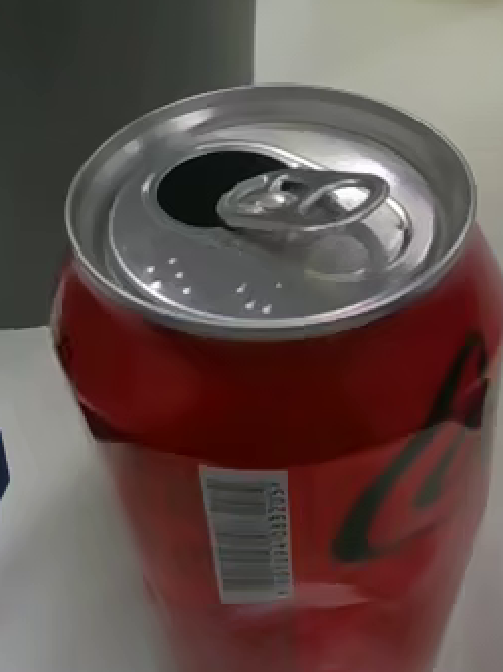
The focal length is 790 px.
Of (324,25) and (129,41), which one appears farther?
(324,25)

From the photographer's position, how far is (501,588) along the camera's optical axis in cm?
19.7

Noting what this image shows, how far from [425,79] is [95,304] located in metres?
0.303

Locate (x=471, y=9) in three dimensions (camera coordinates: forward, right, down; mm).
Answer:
(412, 122, -181)

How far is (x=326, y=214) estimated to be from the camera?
0.103 meters

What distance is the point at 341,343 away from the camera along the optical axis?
93mm

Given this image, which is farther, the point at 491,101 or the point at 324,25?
the point at 324,25

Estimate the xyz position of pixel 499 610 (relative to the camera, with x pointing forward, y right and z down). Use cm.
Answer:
(19.4, 5.9, 6.4)

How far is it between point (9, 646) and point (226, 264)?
13.8 cm

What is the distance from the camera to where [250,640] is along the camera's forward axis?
0.133 metres

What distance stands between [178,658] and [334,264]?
9.1 cm

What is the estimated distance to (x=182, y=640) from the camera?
0.476 ft

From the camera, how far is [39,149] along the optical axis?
0.712ft

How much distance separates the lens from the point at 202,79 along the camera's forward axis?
9.11 inches

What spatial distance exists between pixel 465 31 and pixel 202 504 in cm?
36.1

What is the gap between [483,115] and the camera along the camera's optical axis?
13.30 inches

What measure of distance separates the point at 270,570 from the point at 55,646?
10.3 cm

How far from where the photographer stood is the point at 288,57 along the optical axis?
0.386 metres

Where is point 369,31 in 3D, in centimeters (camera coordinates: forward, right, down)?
(40.0, 6.2, -16.2)

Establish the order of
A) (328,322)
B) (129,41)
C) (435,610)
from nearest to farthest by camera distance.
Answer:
(328,322)
(435,610)
(129,41)

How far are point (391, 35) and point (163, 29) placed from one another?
22.3cm

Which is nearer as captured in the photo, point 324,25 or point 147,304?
point 147,304

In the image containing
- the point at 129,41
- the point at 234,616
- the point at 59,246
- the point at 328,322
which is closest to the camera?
the point at 328,322
